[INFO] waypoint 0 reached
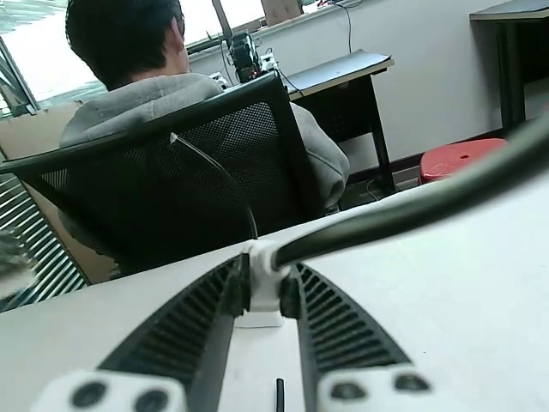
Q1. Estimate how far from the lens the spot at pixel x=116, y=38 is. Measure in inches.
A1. It's roughly 26.8 inches from the lens.

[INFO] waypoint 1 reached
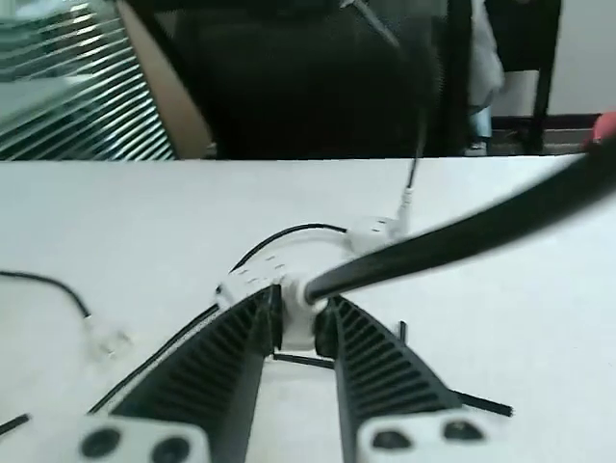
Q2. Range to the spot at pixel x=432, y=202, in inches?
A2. 15.4 inches, roughly.

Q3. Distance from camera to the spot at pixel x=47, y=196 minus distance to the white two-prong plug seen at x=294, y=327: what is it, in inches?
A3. Roughly 14.6 inches farther from the camera.

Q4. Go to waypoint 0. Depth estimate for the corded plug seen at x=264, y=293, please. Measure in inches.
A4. 5.0 inches or so.

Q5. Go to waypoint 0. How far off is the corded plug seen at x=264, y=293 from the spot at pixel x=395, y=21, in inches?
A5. Close to 94.0 inches.

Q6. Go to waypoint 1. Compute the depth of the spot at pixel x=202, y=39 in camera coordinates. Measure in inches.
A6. Roughly 25.3 inches from the viewpoint.

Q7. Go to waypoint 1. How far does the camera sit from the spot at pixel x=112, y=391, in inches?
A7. Close to 10.3 inches.

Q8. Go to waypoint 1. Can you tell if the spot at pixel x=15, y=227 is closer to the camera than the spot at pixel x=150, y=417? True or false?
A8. False.

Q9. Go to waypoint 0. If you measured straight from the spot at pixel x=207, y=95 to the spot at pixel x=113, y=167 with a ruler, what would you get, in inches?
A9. Close to 7.8 inches.

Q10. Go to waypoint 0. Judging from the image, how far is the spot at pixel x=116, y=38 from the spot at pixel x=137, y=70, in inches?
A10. It's about 2.4 inches.

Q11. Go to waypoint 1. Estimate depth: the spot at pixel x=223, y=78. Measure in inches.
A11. 26.4 inches.

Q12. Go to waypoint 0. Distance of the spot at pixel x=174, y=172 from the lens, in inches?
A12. 26.0 inches, roughly.

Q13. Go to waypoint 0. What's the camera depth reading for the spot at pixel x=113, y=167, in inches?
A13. Estimated at 25.7 inches.

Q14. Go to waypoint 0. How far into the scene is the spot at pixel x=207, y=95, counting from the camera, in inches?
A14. The camera is 25.8 inches from the spot at pixel x=207, y=95.

